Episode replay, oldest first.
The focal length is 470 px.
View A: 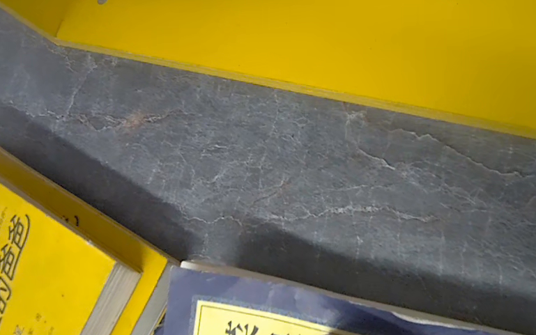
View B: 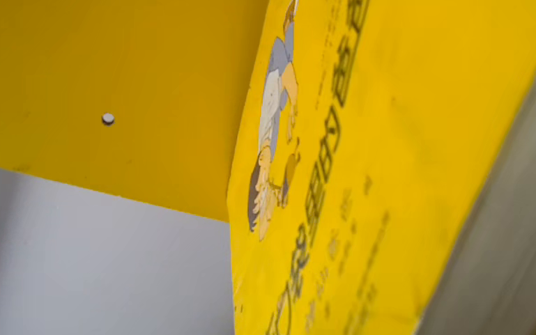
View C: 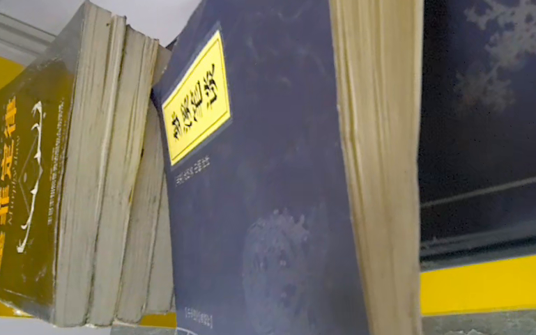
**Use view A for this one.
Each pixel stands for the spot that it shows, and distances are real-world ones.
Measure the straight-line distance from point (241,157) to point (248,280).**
8.7 centimetres

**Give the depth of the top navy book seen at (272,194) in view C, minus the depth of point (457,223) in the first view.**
-10.0 centimetres

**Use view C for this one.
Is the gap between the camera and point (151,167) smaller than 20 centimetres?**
no

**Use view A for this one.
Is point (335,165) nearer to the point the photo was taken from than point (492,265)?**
no

